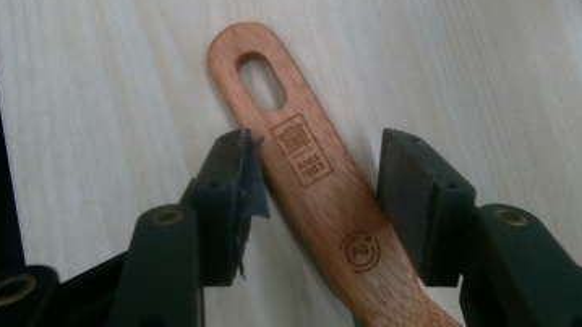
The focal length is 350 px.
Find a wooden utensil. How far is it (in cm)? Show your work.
Location: (307, 161)
Edges: (283, 212), (355, 168)
Size in pixels = sqrt((355 - 283)**2 + (212 - 168)**2) = 84 px
Actual size ~ 2.5 cm
Depth = focal length * actual size / size in pixels = 350 * 2.5 / 84 = 10.4 cm
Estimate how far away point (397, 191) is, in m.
0.08
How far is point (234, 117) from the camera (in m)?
0.11
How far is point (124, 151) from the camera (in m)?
0.11
